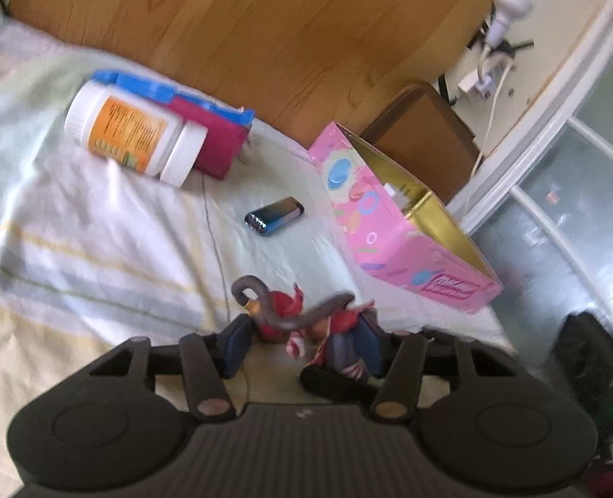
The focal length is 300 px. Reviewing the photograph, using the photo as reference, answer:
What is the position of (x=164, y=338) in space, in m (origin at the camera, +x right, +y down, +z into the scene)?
(-0.064, 0.041, 0.121)

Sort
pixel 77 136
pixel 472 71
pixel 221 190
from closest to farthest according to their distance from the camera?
pixel 77 136, pixel 221 190, pixel 472 71

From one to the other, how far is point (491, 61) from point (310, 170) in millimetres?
472

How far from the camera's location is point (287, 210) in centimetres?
27.6

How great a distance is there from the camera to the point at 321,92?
1.563 feet

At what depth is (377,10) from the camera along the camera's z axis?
1.199 ft

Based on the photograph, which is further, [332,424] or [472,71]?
[472,71]

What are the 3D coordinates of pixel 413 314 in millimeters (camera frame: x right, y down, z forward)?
(116, 72, 308)

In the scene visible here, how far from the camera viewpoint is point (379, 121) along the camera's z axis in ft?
1.75

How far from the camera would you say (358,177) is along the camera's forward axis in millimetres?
365

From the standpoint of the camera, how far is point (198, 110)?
22.7cm

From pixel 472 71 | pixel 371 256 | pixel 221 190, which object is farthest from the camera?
pixel 472 71

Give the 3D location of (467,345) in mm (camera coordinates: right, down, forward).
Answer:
(55, 33, 88)

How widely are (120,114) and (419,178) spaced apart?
640 mm

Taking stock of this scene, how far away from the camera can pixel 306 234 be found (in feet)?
0.94

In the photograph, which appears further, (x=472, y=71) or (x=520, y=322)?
(x=520, y=322)

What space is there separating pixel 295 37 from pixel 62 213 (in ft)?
1.39

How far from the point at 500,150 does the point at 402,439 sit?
0.87 metres

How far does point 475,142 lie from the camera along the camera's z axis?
25.59 inches

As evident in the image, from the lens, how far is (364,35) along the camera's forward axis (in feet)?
1.32

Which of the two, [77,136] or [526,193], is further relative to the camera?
[526,193]

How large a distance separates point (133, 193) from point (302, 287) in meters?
0.14

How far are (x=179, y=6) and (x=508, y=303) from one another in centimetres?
88.8
